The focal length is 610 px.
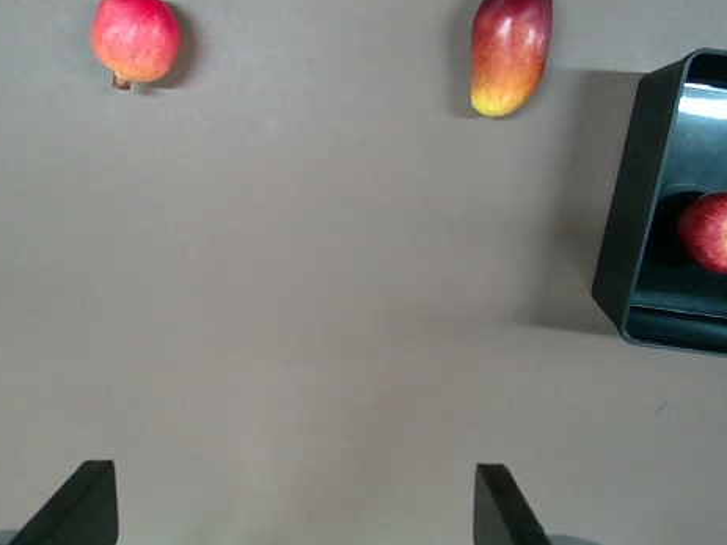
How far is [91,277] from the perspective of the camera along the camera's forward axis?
626 millimetres

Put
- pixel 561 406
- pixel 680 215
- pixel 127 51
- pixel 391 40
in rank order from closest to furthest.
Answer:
pixel 127 51
pixel 391 40
pixel 680 215
pixel 561 406

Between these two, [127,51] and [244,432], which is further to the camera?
[244,432]

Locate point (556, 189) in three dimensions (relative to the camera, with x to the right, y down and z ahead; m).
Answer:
(0.187, -0.081, 0.601)

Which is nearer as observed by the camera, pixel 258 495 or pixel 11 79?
pixel 11 79

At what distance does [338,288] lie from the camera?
625 mm

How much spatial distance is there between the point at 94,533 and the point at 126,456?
0.594 metres

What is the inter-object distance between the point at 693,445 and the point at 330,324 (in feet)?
1.334

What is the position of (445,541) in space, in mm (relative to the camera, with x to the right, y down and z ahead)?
(91, 303, 692)

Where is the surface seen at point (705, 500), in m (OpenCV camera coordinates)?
(0.370, 0.247, 0.675)

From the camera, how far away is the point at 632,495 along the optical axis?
2.216 ft

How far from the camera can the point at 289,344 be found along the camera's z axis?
2.099ft

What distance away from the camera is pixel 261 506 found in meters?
0.685

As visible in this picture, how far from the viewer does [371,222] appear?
0.608 meters

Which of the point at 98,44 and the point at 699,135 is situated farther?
the point at 699,135

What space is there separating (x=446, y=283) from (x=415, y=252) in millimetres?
46

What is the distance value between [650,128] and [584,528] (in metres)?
0.436

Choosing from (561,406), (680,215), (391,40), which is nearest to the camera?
(391,40)

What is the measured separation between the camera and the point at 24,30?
569 millimetres

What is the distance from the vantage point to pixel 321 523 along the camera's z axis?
0.689 meters

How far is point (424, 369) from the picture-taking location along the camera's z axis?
644 millimetres

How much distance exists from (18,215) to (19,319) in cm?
11.4

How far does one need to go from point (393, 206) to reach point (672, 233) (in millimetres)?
276
